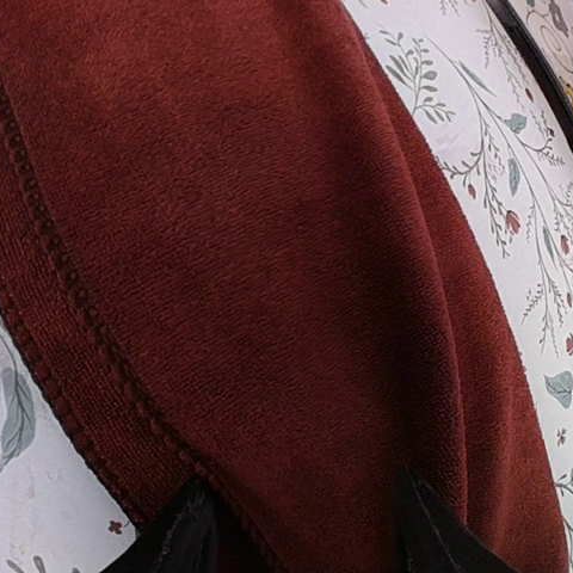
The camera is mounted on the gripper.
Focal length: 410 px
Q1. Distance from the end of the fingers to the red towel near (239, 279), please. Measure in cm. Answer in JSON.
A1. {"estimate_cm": 6}

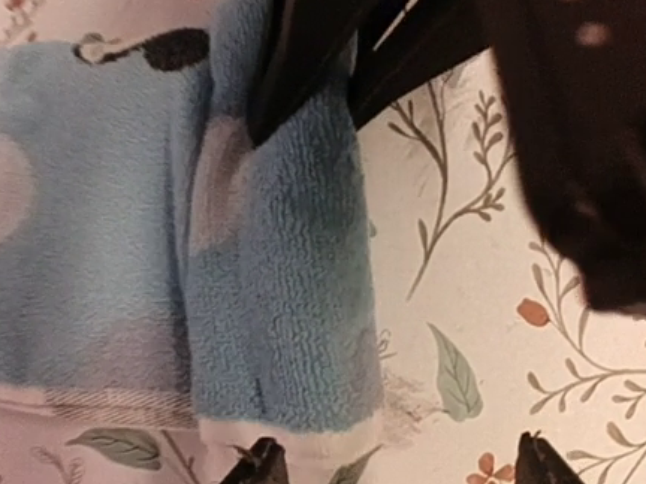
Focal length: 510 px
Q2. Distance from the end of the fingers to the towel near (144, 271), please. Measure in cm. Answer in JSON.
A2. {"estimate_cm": 10}

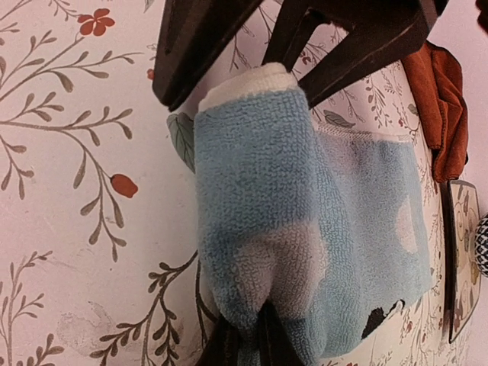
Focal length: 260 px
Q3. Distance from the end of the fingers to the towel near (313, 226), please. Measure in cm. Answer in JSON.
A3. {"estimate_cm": 4}

